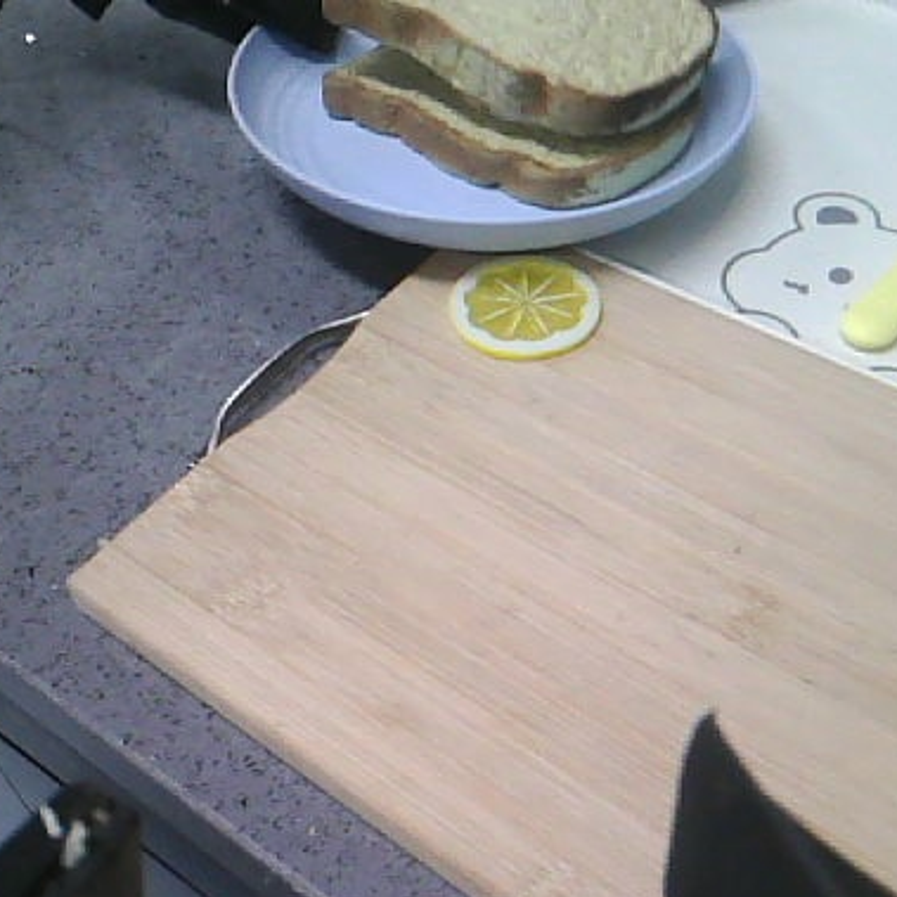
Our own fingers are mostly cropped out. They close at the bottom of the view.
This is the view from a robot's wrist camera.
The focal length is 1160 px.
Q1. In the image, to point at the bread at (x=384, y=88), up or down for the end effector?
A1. That's a move up.

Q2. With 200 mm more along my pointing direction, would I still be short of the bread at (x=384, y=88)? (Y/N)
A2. Y.

